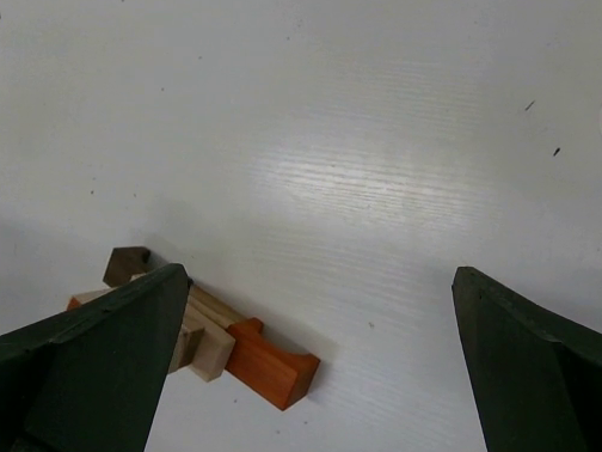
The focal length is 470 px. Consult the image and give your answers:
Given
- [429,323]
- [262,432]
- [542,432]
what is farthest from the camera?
[262,432]

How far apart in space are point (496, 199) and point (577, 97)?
0.07 metres

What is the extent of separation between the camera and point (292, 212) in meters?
0.33

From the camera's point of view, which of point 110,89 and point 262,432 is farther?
point 110,89

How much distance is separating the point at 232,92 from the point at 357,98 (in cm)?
10.2

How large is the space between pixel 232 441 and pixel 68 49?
0.37 meters

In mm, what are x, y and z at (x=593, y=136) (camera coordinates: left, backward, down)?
(-155, -235, -47)

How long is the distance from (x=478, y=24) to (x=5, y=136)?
45.9cm

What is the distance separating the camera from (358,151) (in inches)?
11.87

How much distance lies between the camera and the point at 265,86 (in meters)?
0.34

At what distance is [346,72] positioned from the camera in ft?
1.00

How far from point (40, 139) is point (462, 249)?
405 millimetres

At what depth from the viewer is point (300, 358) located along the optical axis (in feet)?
1.00

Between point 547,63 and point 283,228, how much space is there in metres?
0.19

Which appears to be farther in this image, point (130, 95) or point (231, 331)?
point (130, 95)

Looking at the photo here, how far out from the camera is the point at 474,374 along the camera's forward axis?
0.412 ft

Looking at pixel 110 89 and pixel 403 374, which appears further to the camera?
pixel 110 89

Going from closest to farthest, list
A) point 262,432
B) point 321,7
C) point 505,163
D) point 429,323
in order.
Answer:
point 505,163 < point 429,323 < point 321,7 < point 262,432

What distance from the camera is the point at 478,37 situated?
0.26 meters

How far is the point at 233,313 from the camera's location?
0.34m

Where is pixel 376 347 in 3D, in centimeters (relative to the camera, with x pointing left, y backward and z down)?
(-4.8, -29.6, 7.7)

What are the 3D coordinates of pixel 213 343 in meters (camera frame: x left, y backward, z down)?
(0.055, -0.305, 0.075)

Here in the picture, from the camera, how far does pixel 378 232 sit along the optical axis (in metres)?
0.29
